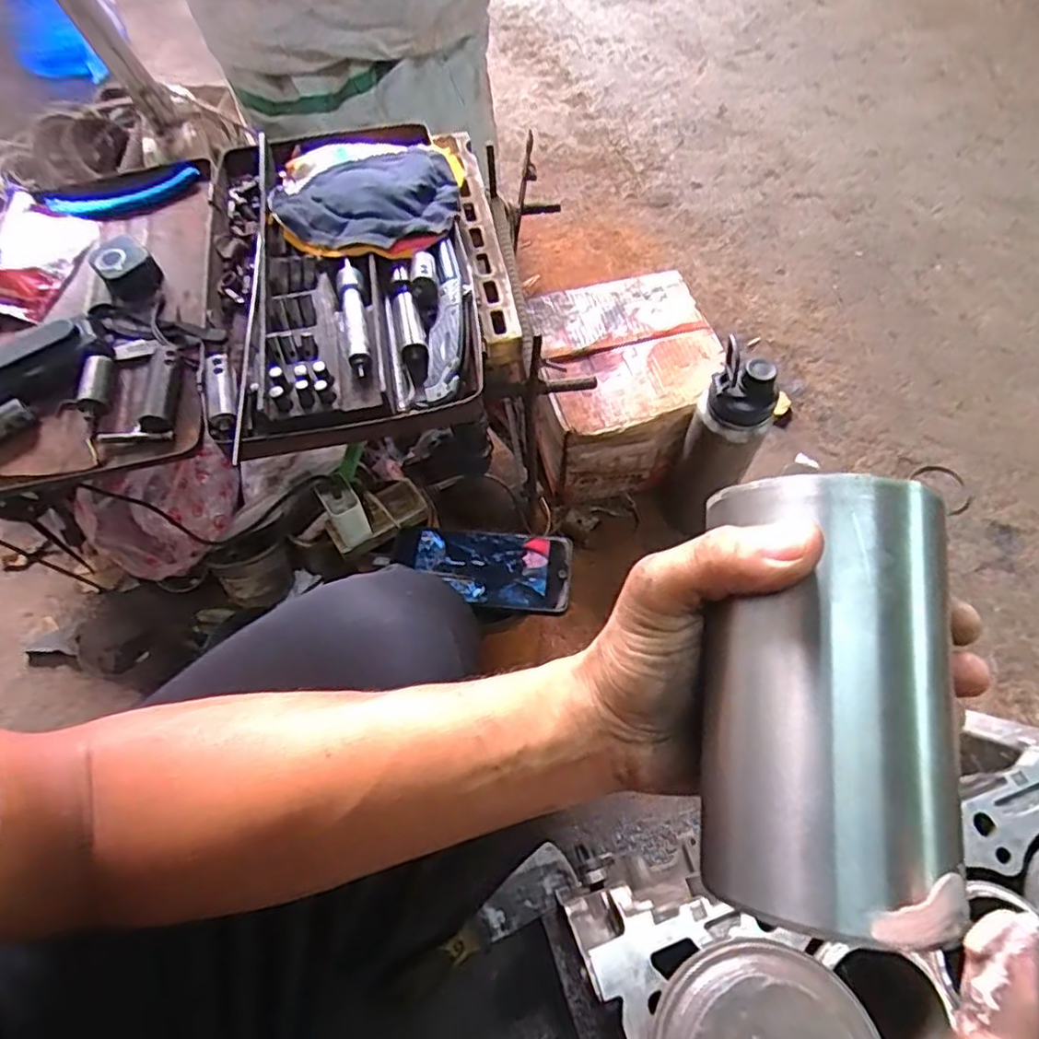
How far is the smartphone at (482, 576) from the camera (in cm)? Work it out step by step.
Edge pixels: (394, 560), (570, 572)
Real span across the view ≈ 16.5 cm
Apparent span = √((570 − 394)² + (572 − 560)²) = 176 px
Focal length ≈ 650 px
Distance from the camera = focal length × real span ÷ apparent span = 650 × 16.5 ÷ 176 = 60.9 cm
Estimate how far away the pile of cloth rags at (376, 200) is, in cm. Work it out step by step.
Edge pixels: (269, 199), (460, 202)
Real span across the view ≈ 17.4 cm
Apparent span = √((460 − 269)² + (202 − 199)²) = 191 px
Distance from the camera = focal length × real span ÷ apparent span = 650 × 17.4 ÷ 191 = 59.2 cm
